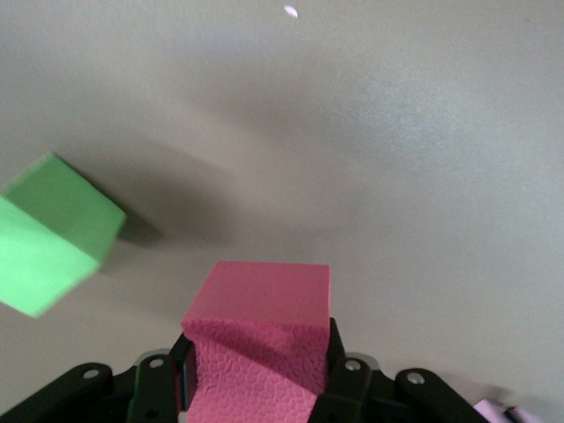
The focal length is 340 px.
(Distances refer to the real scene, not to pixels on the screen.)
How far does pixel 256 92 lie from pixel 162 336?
8.91 inches

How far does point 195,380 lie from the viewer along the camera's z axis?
5.32 inches

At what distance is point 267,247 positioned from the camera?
0.276 meters

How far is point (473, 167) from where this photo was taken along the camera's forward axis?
0.267 m

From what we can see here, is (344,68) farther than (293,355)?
Yes

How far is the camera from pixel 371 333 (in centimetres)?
34.5

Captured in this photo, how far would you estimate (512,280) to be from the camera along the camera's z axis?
1.108ft

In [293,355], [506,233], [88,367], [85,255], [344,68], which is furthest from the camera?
[506,233]

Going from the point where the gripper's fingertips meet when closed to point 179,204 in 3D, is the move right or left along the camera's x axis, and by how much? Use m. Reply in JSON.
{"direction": "left", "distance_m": 0.066}

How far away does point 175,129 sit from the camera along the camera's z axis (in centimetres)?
22.1

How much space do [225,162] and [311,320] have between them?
14.0cm

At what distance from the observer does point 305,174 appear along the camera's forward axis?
24.9 centimetres

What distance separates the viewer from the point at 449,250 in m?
0.306

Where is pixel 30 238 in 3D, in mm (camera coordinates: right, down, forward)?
(-135, 12, 179)

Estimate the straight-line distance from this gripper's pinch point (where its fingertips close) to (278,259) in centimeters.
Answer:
12.2

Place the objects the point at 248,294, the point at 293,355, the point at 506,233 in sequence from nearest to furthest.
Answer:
the point at 293,355
the point at 248,294
the point at 506,233

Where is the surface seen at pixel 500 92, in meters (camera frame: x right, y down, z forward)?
(0.153, -0.087, 0.240)

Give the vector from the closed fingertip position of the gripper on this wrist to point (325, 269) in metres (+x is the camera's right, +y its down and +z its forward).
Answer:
(0.031, -0.034, 0.012)

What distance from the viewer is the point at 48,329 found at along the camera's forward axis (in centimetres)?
28.5

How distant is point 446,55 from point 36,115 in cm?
26.0

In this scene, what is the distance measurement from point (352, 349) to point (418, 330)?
7.2 centimetres

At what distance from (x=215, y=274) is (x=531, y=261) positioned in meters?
0.317

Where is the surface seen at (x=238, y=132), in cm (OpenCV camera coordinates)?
(-3.1, -5.5, 22.8)

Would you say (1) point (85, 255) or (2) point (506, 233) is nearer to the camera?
(1) point (85, 255)

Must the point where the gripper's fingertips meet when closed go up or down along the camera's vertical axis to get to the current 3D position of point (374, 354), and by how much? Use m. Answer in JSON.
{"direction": "down", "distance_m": 0.086}

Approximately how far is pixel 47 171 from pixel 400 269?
10.98 inches

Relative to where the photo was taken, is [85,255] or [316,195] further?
[316,195]
